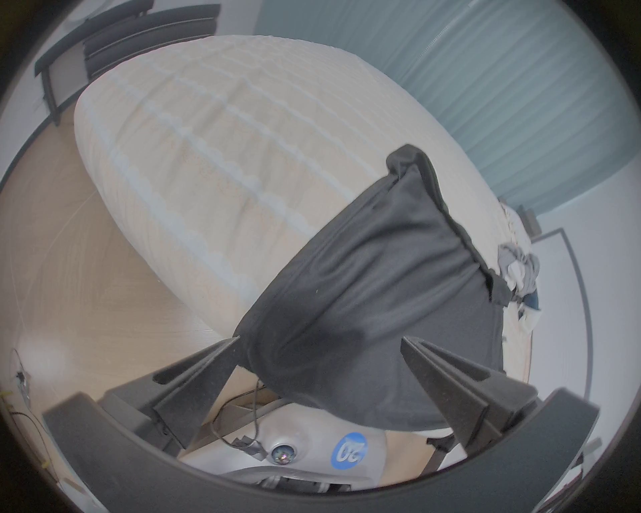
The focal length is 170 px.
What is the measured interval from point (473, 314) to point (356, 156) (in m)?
0.353

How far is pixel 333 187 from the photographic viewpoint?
19.5 centimetres

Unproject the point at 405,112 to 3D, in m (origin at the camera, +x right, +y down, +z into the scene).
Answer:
(0.306, -0.518, 0.470)

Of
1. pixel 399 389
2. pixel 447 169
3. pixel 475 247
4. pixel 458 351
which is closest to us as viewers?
pixel 399 389

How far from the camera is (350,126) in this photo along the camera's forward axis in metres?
0.261

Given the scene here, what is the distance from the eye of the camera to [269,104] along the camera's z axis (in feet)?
0.658

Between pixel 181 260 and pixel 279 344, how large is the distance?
0.103 metres

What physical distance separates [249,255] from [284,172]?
0.326 ft

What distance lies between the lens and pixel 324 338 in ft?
0.452

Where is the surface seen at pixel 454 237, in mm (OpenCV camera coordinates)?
(263, -37, 285)

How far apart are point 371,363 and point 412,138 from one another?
51.9cm

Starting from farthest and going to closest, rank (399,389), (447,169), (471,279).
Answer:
(447,169) > (471,279) > (399,389)

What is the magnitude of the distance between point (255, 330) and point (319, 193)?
0.149m

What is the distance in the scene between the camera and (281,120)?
0.654 ft

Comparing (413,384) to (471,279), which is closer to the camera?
(413,384)

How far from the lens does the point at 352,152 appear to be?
234 mm

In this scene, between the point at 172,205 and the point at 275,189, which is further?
the point at 275,189

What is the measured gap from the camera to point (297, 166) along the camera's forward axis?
0.184 meters

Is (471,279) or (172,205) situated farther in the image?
(471,279)

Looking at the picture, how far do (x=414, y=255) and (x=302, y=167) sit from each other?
177 millimetres

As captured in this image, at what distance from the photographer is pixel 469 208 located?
413mm

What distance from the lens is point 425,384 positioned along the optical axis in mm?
61

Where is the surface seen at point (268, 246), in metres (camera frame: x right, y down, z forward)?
(-0.044, -0.008, 0.146)
